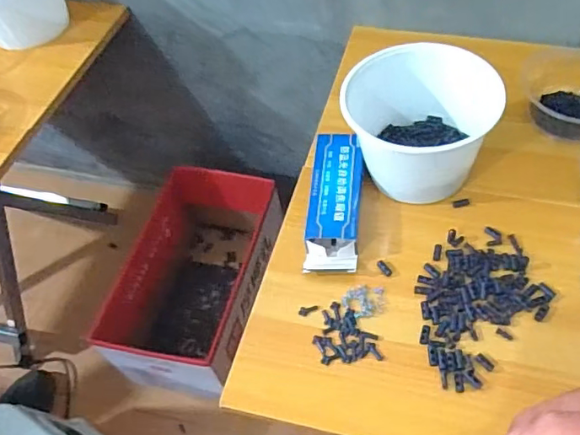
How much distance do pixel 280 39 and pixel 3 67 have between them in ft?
1.39

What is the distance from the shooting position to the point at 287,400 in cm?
48.6

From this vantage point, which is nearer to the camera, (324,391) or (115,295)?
(324,391)

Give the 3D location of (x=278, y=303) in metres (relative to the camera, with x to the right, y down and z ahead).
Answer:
(-0.011, 0.088, 0.548)

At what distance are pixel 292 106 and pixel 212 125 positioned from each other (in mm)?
191

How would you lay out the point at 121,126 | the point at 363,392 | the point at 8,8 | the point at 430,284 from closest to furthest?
the point at 363,392 → the point at 430,284 → the point at 8,8 → the point at 121,126

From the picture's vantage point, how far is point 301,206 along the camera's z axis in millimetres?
609

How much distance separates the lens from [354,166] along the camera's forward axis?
602 millimetres

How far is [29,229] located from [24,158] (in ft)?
0.56

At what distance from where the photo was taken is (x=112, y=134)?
1.23m

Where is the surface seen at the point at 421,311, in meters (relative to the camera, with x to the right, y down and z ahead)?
(0.131, 0.094, 0.520)

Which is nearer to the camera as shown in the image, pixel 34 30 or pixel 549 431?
pixel 549 431

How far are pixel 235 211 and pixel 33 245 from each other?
1.576 feet

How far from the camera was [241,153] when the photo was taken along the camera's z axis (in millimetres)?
1174

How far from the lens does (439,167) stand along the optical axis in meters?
0.55

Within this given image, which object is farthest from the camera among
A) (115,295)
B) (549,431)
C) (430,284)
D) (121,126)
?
(121,126)

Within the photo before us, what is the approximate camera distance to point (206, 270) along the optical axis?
46.60 inches

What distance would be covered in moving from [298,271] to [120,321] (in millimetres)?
514

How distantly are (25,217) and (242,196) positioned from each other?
53.6cm

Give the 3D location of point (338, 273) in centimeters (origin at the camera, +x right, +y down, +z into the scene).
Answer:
(5.2, 5.9, 55.7)

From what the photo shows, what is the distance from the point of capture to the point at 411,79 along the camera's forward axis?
1.964ft

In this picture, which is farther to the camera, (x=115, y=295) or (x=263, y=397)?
(x=115, y=295)

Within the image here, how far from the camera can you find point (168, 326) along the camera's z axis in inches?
43.88
